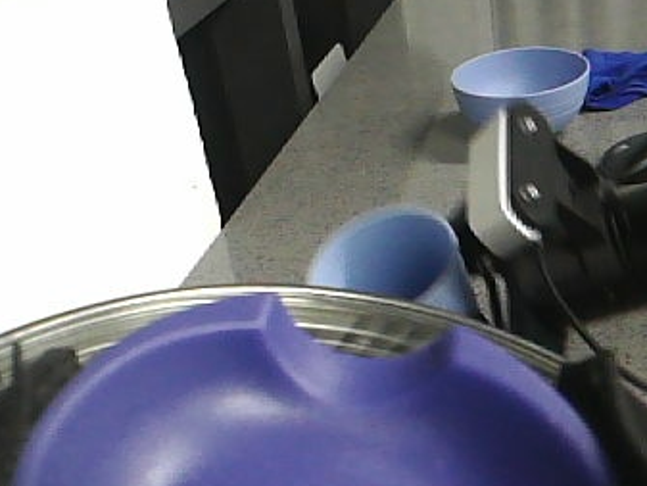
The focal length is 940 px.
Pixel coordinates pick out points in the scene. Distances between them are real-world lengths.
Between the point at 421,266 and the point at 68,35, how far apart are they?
0.331m

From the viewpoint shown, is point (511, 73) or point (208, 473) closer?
point (208, 473)

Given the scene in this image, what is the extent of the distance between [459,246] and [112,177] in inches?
13.43

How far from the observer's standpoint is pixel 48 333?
189 mm

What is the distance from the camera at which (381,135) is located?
1.071 meters

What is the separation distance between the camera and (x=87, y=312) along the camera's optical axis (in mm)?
199

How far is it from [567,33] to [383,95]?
29.1 centimetres

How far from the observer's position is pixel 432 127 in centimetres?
106.8

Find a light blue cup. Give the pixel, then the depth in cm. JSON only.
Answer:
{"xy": [384, 258], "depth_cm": 53.9}

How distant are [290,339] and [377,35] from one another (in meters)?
1.360

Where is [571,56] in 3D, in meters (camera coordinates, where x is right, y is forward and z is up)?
(0.264, 0.989, 0.198)

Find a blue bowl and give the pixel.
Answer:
(519, 83)

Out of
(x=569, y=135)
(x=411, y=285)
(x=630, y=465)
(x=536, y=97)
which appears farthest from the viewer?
(x=569, y=135)

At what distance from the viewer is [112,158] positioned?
74.8 centimetres

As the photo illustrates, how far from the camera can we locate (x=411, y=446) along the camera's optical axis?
92 millimetres

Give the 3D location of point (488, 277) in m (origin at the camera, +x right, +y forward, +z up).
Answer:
(0.086, 0.491, -0.018)

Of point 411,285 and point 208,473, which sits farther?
point 411,285

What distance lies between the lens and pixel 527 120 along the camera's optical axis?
1.454 feet

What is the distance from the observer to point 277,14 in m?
1.729
